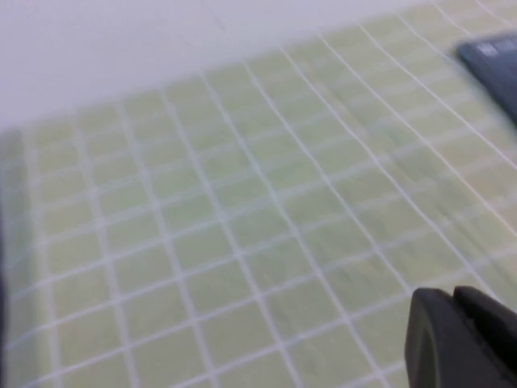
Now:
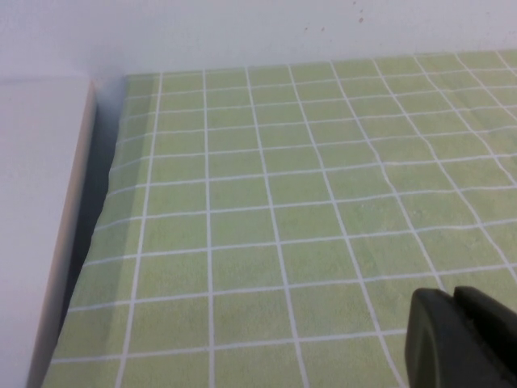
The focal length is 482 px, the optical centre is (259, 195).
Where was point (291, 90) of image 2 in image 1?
[168, 118]
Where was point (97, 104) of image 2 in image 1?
out of view
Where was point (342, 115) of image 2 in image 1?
[224, 138]
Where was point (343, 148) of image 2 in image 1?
[231, 179]
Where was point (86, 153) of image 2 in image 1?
out of view
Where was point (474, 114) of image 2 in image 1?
[348, 108]
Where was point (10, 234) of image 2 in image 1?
out of view
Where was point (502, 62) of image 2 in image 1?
[367, 37]
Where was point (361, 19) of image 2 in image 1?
[221, 25]
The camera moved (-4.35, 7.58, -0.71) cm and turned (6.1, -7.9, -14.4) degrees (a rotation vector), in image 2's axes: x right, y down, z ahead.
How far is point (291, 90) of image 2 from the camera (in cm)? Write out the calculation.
In image 1: (168, 118)
Lens distortion: small
Corrected for the turn = (168, 118) rotated by (-6.1, 7.9, 14.4) degrees = (251, 159)
Disparity in y = 159 - 90 = 69 px
Pixels from centre = 159 - 195 = -36 px
Depth = (focal length * move down - pixels from centre * move ahead) / disparity = (482 * 7.58 - (-36) * (-0.71)) / 69 = (3653.56 - 25.56) / 69 = 3628 / 69 = 52.6 cm
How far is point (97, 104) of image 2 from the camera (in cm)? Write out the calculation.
In image 1: out of view, so can't triangulate
Estimated depth: about 58.8 cm
